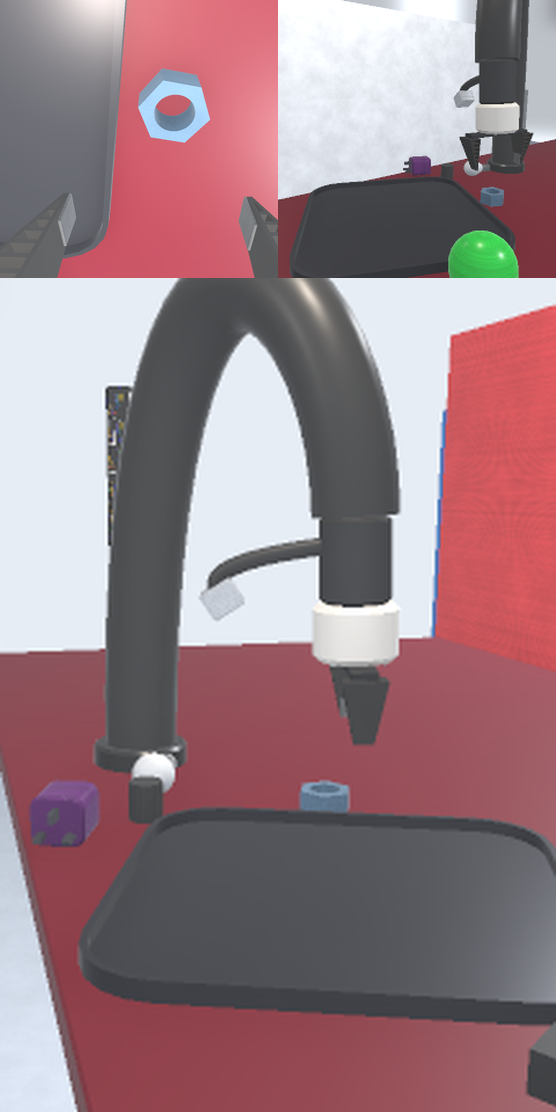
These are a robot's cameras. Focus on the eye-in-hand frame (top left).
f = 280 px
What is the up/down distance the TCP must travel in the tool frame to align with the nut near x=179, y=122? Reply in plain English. Looks like 1.4cm up.
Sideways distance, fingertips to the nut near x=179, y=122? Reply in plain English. Best guess: 1.4cm to the right.
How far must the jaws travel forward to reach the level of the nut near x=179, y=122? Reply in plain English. Roughly 6.3cm.
